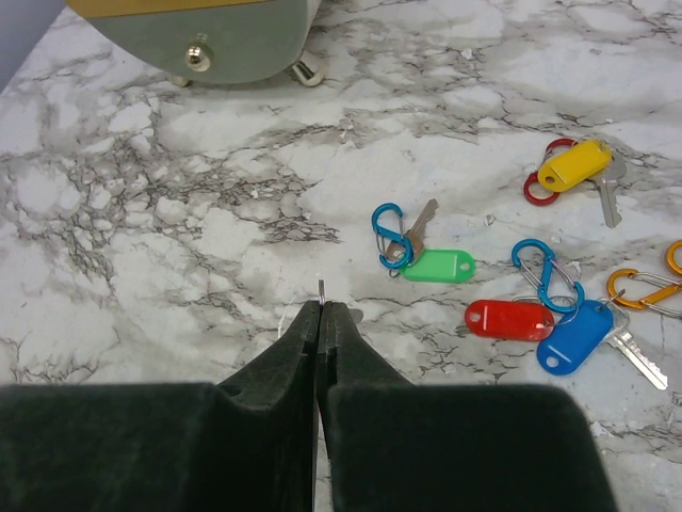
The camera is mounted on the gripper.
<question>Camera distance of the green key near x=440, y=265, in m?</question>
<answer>0.27</answer>
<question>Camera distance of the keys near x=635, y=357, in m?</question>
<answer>0.22</answer>
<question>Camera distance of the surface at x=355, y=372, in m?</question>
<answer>0.08</answer>
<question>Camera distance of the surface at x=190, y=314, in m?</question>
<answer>0.32</answer>
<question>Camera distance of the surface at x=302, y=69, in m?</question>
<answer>0.36</answer>
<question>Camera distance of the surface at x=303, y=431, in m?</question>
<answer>0.06</answer>
